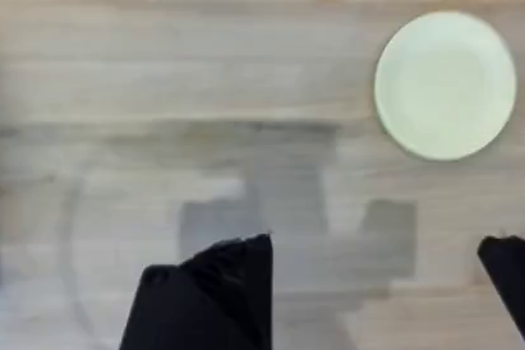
- 6 centimeters wide hole, the cream-white plate at <446, 69> pass or not
Reply YES or NO.
- NO
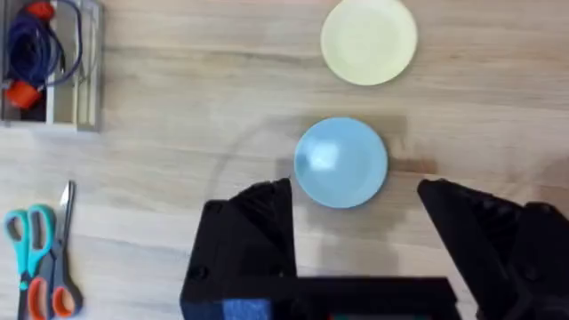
- 20 centimeters wide hole, the light blue plate at <340, 155> pass or not
Reply YES or NO.
- YES
